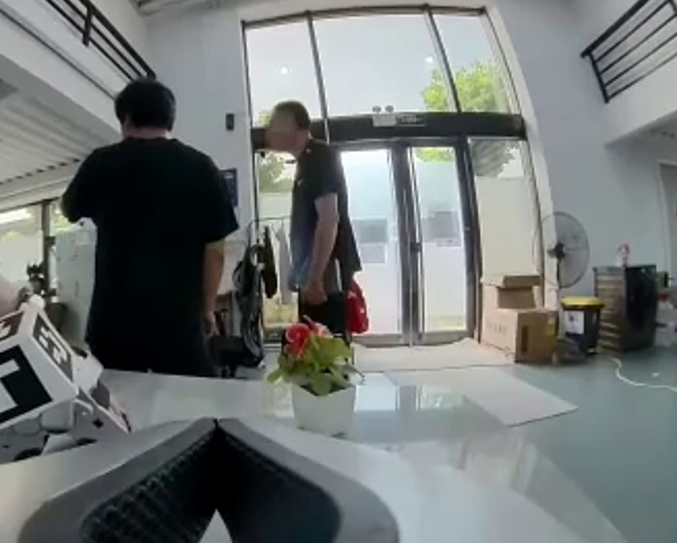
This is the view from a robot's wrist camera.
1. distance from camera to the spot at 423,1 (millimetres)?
Roughly 3520 mm.
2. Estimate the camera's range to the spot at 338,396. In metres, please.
I'd estimate 0.407 m.
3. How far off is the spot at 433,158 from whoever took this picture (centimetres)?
It's about 369.2 cm away.
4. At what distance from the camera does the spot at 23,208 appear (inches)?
Roughly 118.8 in.
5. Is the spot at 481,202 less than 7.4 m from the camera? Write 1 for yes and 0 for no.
1
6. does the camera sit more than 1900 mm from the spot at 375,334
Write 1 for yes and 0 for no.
1
